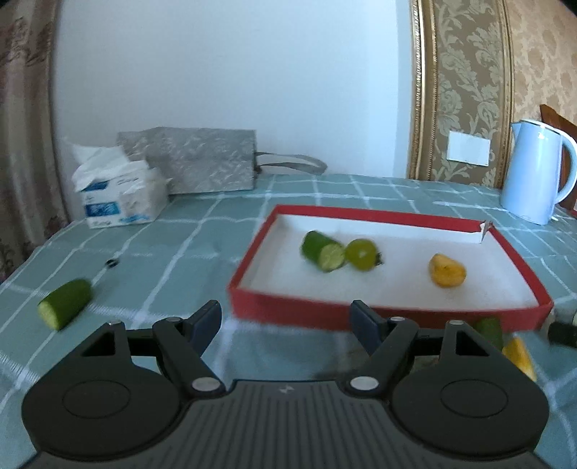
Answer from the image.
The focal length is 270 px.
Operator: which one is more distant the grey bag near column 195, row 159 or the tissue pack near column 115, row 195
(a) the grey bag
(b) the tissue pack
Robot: (a)
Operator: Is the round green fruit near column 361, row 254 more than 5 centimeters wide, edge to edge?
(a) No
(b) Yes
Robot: (a)
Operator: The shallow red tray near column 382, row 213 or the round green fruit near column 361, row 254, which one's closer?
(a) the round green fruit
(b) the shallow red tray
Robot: (a)
